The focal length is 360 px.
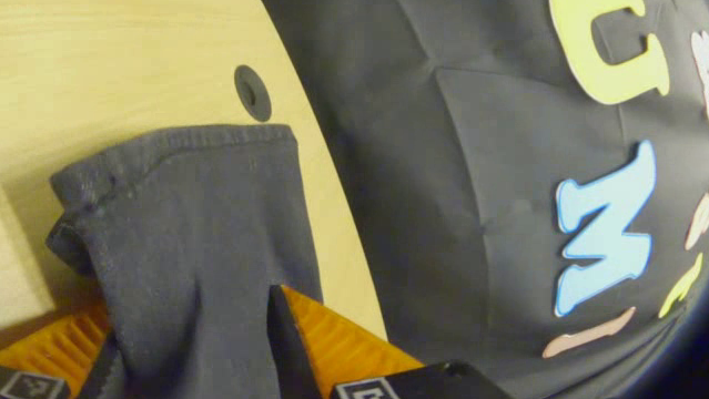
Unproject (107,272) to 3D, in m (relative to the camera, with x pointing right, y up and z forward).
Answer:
(-0.081, -0.032, 0.098)

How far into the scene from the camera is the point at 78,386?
5.8 centimetres

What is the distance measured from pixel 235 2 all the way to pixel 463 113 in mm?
503

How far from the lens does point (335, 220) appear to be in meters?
0.48

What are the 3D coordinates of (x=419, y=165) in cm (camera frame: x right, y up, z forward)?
(13.7, 7.2, 72.5)

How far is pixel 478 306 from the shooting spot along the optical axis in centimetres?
82.0

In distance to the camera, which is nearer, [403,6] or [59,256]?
[59,256]

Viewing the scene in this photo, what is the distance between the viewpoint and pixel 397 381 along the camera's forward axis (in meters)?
0.08

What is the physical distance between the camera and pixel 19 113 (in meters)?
0.09

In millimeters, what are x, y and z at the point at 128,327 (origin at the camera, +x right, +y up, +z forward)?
(-73, -56, 101)

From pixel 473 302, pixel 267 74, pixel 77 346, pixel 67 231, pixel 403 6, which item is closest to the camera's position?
pixel 77 346

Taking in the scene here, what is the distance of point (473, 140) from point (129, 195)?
0.69 m

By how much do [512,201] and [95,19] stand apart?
2.571 ft

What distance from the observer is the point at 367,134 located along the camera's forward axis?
71.5 centimetres

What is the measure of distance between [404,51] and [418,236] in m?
0.43

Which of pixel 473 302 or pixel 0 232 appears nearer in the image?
pixel 0 232

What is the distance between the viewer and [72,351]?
0.07 meters

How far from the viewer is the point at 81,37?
0.13m

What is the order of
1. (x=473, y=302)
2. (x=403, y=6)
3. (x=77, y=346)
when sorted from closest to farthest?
(x=77, y=346) → (x=403, y=6) → (x=473, y=302)

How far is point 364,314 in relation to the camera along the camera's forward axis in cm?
55.2

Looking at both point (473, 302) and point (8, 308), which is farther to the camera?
point (473, 302)

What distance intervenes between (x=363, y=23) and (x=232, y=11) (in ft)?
1.28
